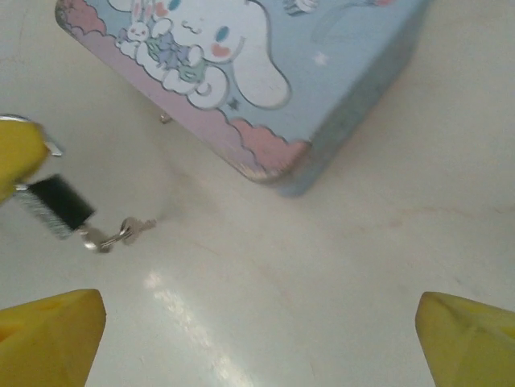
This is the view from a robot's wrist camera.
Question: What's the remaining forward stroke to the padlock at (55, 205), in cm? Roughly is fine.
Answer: 6

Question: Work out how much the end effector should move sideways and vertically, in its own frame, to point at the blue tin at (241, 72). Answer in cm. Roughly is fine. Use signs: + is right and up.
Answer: -1, 6

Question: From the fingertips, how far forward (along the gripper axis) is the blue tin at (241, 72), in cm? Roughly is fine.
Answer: 8

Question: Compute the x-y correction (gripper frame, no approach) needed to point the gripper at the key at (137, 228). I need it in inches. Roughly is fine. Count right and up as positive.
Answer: -3, -2

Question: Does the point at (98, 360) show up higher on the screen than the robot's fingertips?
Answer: no

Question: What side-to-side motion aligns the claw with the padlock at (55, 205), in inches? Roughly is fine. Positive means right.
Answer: -4

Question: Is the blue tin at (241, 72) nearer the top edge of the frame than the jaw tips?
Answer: yes

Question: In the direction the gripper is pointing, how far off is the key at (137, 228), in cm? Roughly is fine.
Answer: 12

